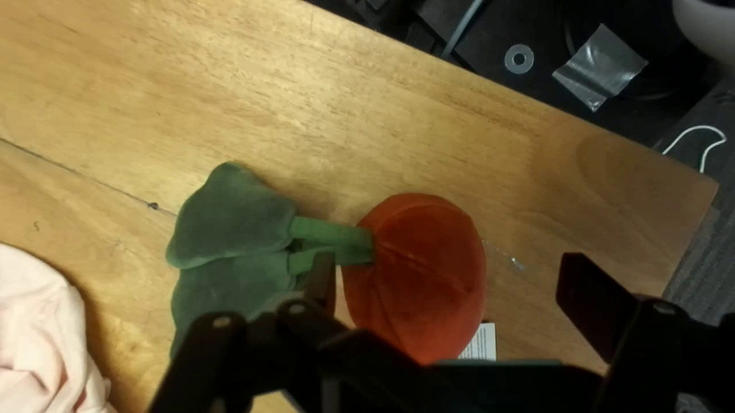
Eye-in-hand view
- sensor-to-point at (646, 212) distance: 24.1 centimeters.
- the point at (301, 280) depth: 19.1 centimeters.
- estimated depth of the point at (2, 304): 26.0 centimeters.
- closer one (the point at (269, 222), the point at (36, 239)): The point at (269, 222).
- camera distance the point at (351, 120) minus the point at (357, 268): 5.4 centimeters.
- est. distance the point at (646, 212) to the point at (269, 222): 21.1 centimeters.
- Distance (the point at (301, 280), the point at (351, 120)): 10.2 centimeters.
